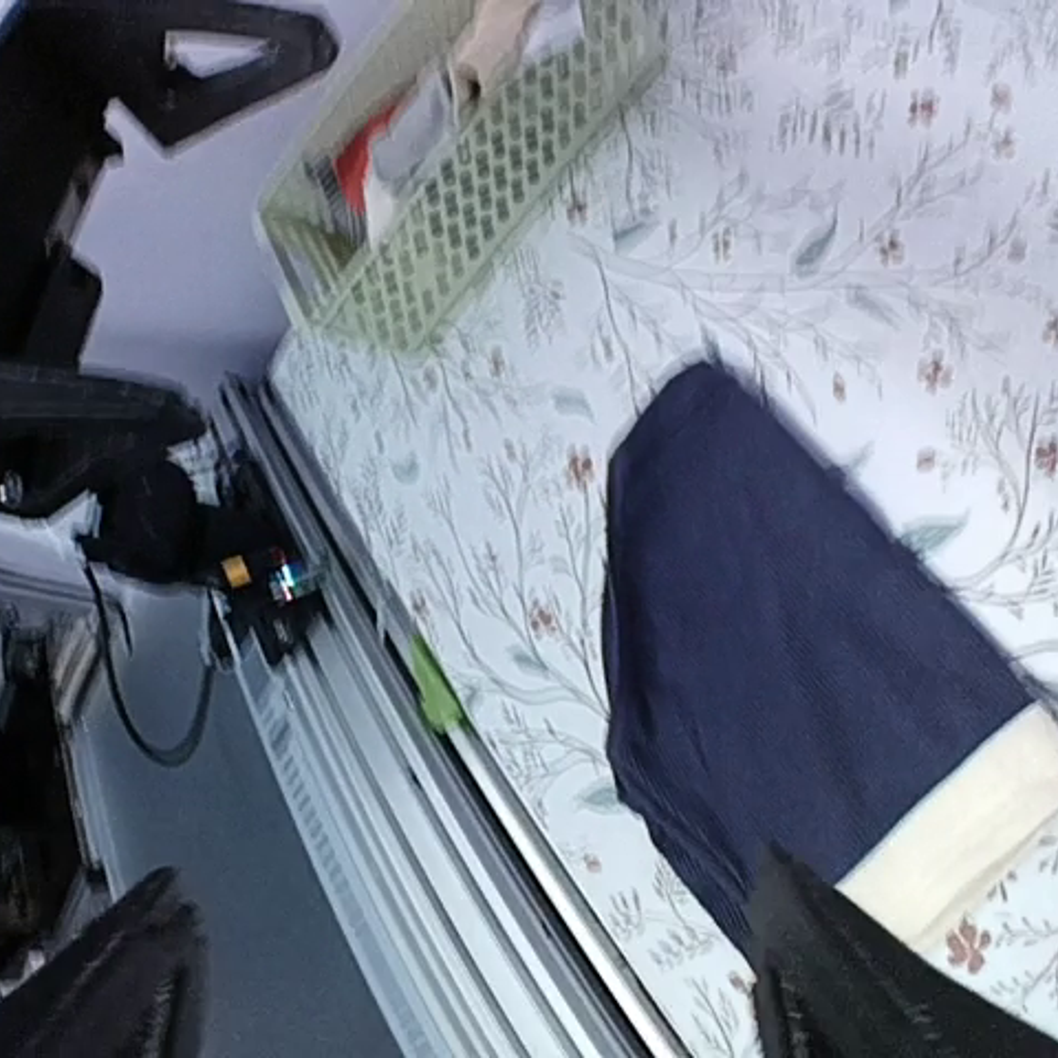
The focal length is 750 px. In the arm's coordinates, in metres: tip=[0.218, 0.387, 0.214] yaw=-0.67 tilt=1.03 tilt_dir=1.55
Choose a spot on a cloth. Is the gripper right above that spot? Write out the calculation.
Cloth: pixel (801, 684)
Going straight down, the gripper lands at: (882, 786)
Offset right in the picture ≈ -0.031 m
Offset up in the picture ≈ 0.042 m
Picture right, in the arm's axes = (cos(yaw), sin(yaw)) = (cos(-0.67), sin(-0.67)) = (0.784, -0.621)
Picture up, in the arm's axes = (-sin(yaw), cos(yaw)) = (0.621, 0.784)
Move = offset right * picture right + offset up * picture up = -0.031 * (0.784, -0.621) + 0.042 * (0.621, 0.784) = (0.002, 0.052) m
Goal = tip + move = (0.218, 0.387) + (0.002, 0.052) = (0.220, 0.439) m
Distance to move = sqrt(0.002^2 + 0.052^2) = 0.052 m
Lined up (within 0.02 m)? 0.052 >= 0.02, so no
